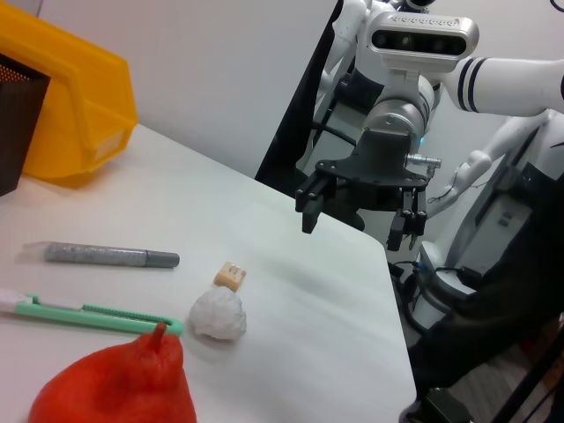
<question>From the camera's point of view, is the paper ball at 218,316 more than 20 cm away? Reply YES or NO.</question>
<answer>YES.</answer>
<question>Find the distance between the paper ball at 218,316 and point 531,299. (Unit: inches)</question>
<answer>roughly 46.6 in</answer>
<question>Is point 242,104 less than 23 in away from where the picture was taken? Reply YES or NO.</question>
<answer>NO.</answer>
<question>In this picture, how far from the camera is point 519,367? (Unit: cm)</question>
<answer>It's roughly 267.6 cm from the lens.</answer>
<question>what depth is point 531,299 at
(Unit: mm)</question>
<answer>1356 mm, roughly.</answer>
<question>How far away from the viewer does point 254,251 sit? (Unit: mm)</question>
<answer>The camera is 597 mm from point 254,251.</answer>
